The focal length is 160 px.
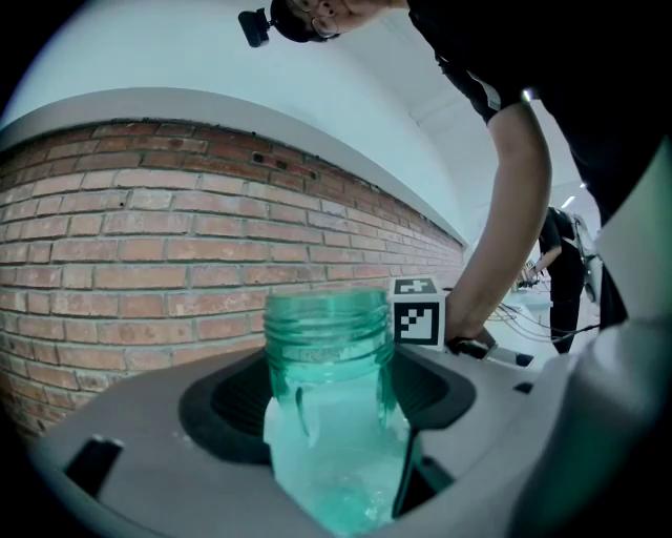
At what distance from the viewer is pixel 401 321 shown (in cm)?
16.9

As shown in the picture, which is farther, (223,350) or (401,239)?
(401,239)

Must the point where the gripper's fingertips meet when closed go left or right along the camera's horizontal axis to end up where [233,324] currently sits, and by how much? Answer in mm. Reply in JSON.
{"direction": "left", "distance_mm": 243}

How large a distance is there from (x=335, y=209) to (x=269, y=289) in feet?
1.21

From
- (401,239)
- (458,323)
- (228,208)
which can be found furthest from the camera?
(401,239)

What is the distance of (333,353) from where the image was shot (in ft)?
0.20

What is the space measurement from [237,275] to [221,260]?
5.4cm

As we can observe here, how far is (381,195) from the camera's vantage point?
784 mm

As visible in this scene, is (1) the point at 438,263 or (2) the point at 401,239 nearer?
(2) the point at 401,239

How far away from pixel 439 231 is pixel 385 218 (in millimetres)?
1015

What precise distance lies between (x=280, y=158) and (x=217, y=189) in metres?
0.23

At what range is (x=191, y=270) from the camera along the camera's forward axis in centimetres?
27.8

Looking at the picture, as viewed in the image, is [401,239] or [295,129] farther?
[401,239]

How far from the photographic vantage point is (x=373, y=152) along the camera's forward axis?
0.53 meters

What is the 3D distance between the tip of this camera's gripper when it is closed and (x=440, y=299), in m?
0.12

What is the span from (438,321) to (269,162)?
570 millimetres

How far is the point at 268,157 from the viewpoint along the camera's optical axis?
1.361ft

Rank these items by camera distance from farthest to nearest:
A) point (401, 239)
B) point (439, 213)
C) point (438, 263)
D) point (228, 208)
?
1. point (438, 263)
2. point (439, 213)
3. point (401, 239)
4. point (228, 208)

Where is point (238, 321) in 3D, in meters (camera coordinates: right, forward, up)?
(-0.225, 0.330, -0.121)

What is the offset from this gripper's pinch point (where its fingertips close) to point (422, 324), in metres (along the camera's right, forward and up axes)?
(0.091, 0.049, -0.008)

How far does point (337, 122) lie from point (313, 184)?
0.777 ft

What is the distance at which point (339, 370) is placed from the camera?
0.201 feet

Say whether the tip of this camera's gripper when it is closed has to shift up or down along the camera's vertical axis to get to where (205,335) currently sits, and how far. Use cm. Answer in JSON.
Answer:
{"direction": "down", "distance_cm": 9.2}

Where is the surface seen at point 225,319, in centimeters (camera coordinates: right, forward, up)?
(-25.0, 31.1, -11.5)

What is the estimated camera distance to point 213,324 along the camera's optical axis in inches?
11.55

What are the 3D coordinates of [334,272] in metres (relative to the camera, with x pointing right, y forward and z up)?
(-0.001, 0.526, -0.010)

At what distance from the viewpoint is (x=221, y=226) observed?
32.8cm
